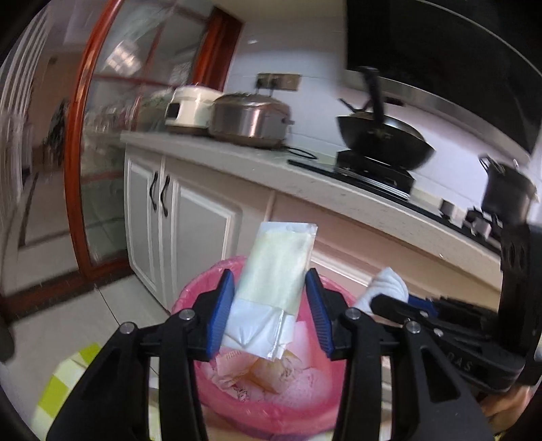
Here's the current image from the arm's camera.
If a torch held at the camera lights two identical objects, which ends up lit more strongly, the wok at pixel (379, 136) or the white plastic package at pixel (260, 325)?
the white plastic package
If the white plastic package at pixel (260, 325) tows the wok at pixel (379, 136) behind it, which way is the pair heading in the image, right or left?
left
If you swept your eyes down from the top edge of the picture, which of the wok at pixel (379, 136) or the white plastic package at pixel (260, 325) would you come to first?
the wok
Does dragging the wok at pixel (379, 136) leftward take it away from the middle of the image?
no
